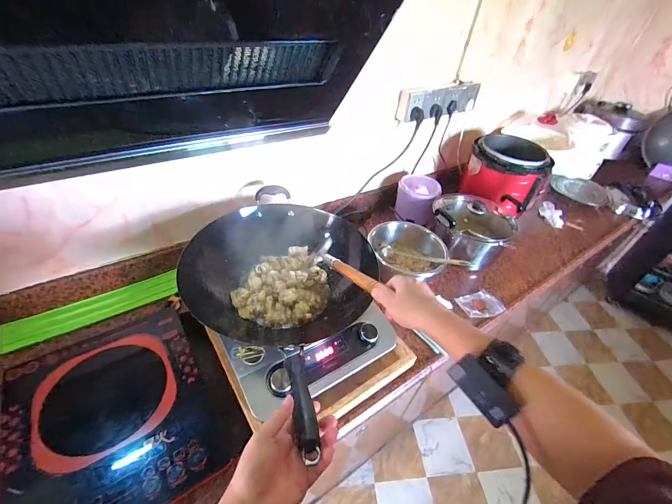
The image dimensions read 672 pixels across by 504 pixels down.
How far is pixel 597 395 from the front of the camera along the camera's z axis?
1817 mm

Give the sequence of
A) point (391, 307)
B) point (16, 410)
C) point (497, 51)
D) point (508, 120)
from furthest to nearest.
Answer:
point (508, 120), point (497, 51), point (16, 410), point (391, 307)

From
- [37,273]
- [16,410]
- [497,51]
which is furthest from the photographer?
[497,51]

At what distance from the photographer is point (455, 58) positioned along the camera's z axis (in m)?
1.039

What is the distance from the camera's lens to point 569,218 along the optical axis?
4.552 feet

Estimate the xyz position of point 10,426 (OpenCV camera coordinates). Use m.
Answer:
(-0.596, 0.320, 0.575)

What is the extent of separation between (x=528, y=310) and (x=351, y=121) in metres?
1.697

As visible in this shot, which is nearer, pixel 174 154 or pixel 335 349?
pixel 335 349

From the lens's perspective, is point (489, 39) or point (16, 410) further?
point (489, 39)

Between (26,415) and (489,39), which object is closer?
(26,415)

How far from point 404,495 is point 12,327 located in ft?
4.466

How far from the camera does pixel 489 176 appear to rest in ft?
3.894

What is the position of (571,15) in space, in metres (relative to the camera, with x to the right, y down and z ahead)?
(1.033, -1.037, 1.378)

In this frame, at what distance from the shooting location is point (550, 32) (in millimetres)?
1229

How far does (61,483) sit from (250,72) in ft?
2.502

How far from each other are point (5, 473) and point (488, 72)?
1.682 metres

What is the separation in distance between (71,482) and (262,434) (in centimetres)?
41.3

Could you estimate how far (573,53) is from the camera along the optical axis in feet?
4.824

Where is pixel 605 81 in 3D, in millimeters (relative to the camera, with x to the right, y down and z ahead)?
(1604, -1014, 1867)

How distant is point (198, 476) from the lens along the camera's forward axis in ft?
1.739

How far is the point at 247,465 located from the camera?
0.336 m

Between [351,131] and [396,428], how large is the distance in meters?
1.232

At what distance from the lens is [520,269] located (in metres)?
1.076
